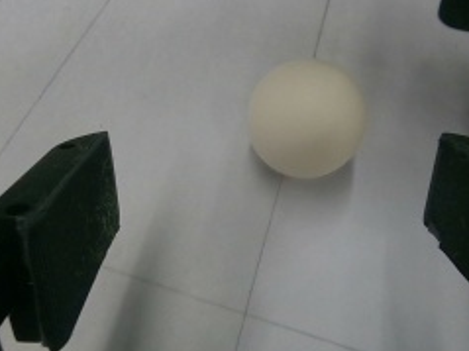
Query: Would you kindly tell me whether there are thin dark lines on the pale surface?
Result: Yes, thin dark lines run across the pale surface.
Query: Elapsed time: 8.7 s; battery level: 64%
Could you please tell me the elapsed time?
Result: 8.7 s
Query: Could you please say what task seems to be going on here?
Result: The gripper seems to be approaching a ball, perhaps to pick it up.
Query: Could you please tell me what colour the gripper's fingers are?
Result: Black or very dark
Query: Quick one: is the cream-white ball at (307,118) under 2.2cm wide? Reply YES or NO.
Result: NO
